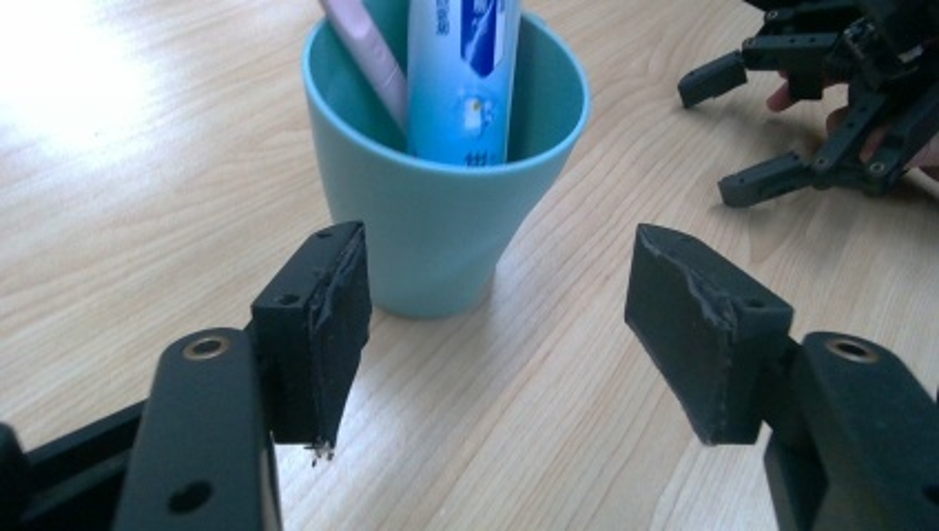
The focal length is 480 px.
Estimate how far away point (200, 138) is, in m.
0.242
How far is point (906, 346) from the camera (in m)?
0.249
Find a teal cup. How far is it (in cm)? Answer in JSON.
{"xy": [441, 213], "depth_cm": 13.7}
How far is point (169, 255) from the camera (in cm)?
20.5
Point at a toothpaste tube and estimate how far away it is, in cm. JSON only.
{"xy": [461, 29], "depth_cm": 13.6}
